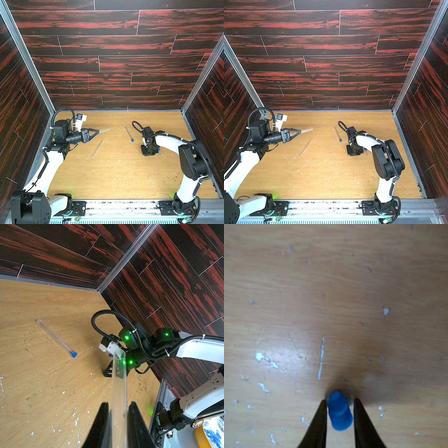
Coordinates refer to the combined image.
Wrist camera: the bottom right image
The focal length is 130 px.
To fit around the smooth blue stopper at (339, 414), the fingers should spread 1.4 cm.
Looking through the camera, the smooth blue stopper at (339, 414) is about 8.0 cm away.
